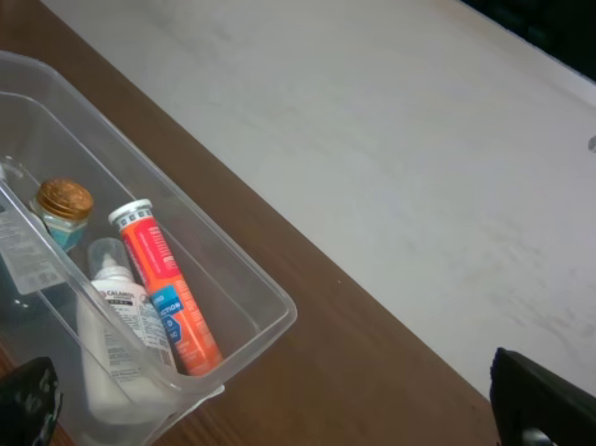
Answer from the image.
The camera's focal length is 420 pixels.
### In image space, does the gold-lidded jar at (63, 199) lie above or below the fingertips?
above

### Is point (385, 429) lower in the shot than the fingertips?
yep

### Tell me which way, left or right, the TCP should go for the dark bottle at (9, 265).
left

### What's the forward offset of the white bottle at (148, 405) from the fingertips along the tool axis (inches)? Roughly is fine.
about 4 in

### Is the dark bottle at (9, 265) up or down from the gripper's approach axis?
down

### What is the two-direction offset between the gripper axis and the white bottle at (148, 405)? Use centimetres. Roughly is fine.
6 cm left, 11 cm down

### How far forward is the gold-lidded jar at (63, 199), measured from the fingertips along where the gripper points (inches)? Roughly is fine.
about 9 in

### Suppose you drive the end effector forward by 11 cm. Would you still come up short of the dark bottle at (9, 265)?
yep

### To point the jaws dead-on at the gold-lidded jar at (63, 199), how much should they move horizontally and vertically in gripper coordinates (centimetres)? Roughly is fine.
15 cm left, 4 cm down

